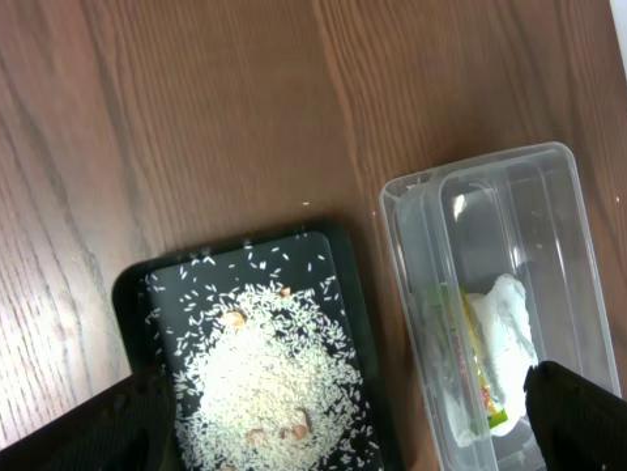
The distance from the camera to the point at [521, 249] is 42.5 cm.
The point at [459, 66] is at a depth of 42.8 cm.
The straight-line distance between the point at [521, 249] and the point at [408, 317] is 14.1 cm.
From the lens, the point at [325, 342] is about 39.3 cm away.
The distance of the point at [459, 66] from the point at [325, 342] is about 30.9 cm.
